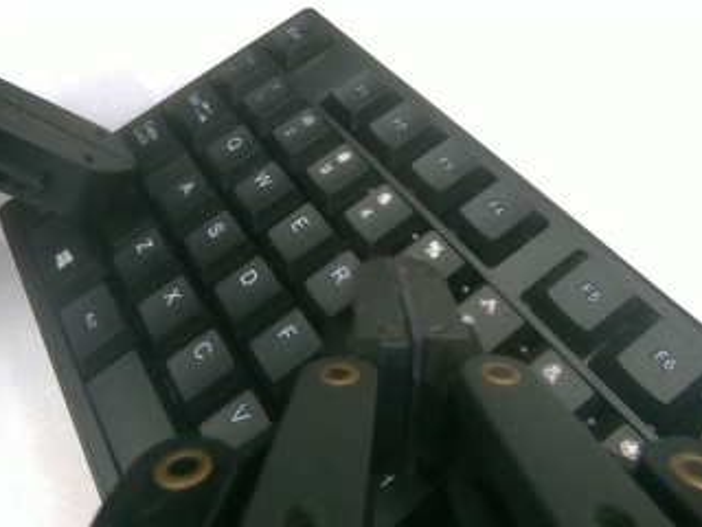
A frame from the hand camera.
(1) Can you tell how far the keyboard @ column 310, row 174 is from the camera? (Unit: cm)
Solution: 13.1 centimeters.
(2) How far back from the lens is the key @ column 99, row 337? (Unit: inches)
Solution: 4.8 inches.
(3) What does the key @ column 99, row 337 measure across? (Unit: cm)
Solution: 1.4 centimeters.
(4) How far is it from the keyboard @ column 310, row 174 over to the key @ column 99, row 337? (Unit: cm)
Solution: 6.9 centimeters.
